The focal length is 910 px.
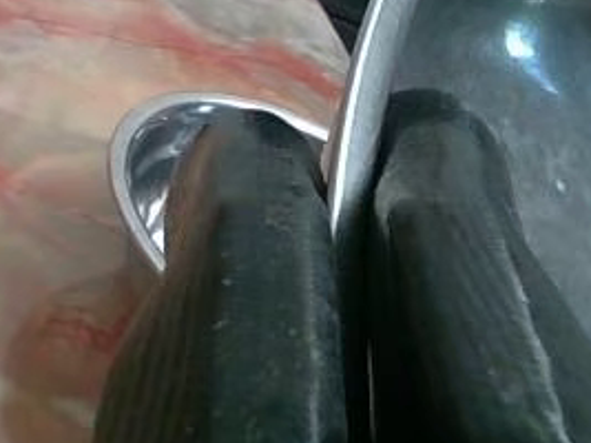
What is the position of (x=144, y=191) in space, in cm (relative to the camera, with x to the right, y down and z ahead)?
(-4.8, -1.0, 28.7)

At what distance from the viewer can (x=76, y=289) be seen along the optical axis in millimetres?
285

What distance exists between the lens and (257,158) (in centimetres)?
8.4

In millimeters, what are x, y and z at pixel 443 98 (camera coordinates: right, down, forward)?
(16, -13, 97)

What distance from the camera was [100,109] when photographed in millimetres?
377

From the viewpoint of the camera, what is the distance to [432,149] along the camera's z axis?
87 mm

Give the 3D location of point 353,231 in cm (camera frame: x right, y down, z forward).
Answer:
(0.5, 0.1, 8.4)

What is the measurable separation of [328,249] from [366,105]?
2.1 cm

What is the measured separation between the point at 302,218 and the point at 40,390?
0.19 m

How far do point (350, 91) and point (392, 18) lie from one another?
1.4 centimetres

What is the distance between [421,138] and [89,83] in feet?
1.06

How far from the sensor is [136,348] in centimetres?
6.8

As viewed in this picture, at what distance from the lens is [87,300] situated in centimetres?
28.5

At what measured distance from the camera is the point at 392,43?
97 mm

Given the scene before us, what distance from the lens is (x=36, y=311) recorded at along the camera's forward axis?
27.0 centimetres

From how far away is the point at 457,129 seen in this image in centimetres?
9.1
